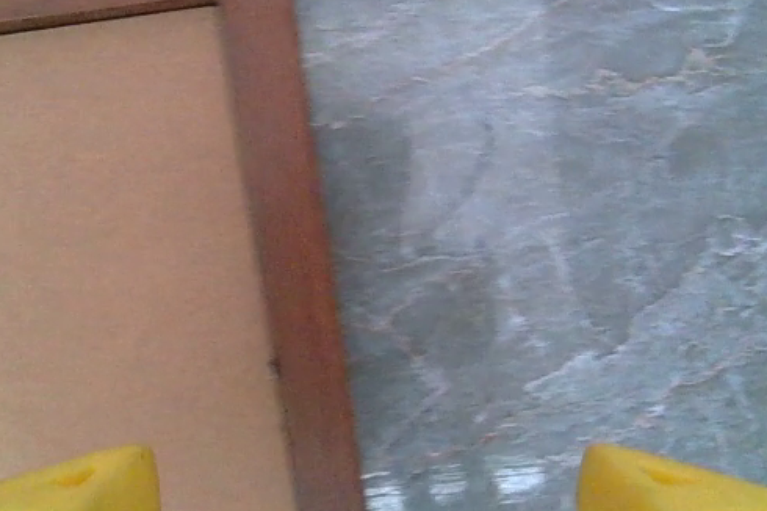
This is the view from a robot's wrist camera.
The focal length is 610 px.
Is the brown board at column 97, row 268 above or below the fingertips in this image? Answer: above
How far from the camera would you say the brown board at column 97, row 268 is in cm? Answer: 15.4 centimeters
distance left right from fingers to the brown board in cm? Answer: left 6.8 centimeters
